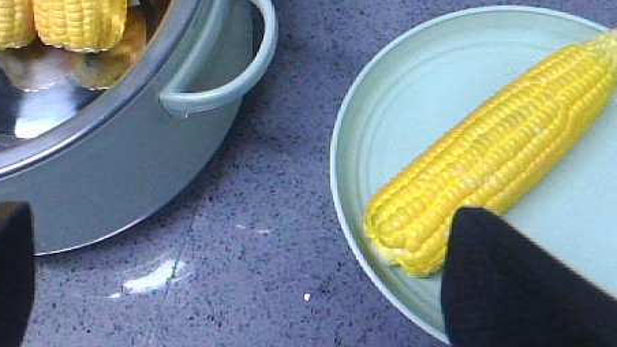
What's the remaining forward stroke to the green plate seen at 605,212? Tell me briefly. About 21 cm, forward only.
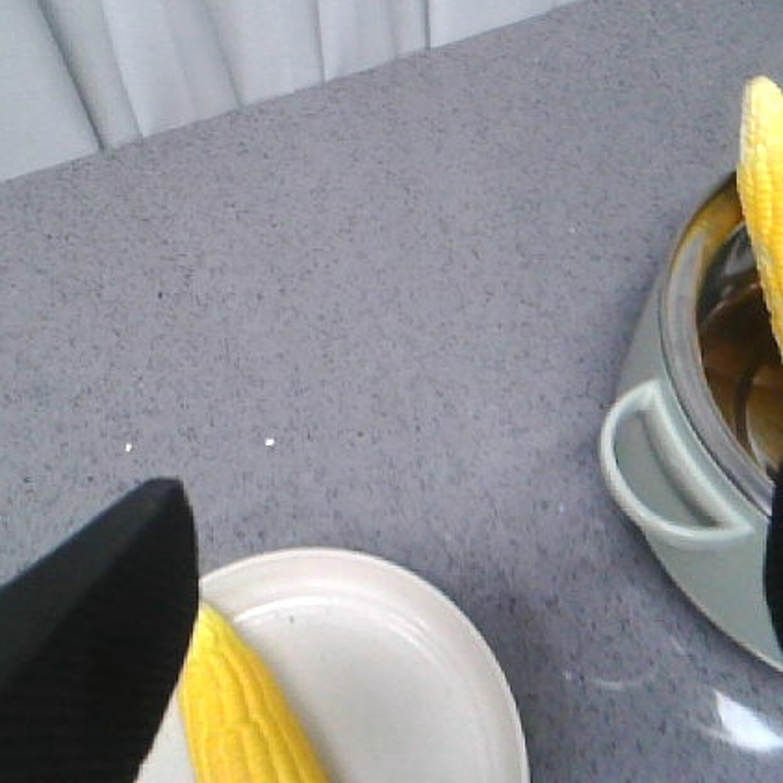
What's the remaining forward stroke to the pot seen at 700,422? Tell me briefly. About 22 cm, forward only.
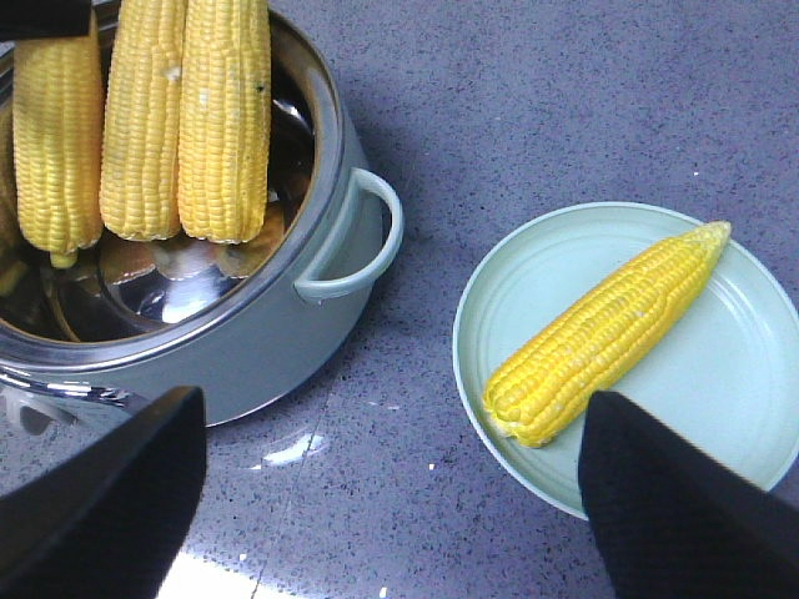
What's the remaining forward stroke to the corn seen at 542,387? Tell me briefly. About 19 cm, forward only.
